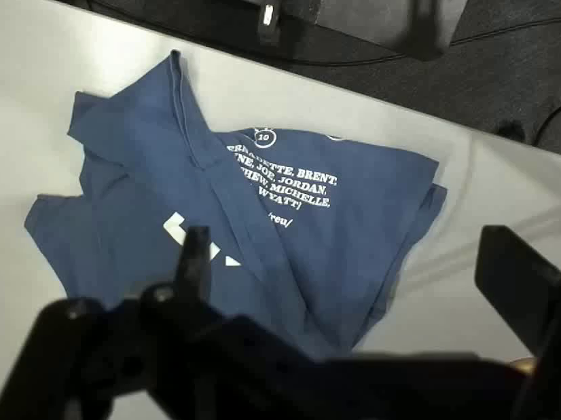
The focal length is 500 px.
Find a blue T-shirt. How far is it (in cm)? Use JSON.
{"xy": [317, 203], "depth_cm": 60.8}
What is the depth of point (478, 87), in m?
1.27
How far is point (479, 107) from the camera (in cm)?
128.2
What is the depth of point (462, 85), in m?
1.27
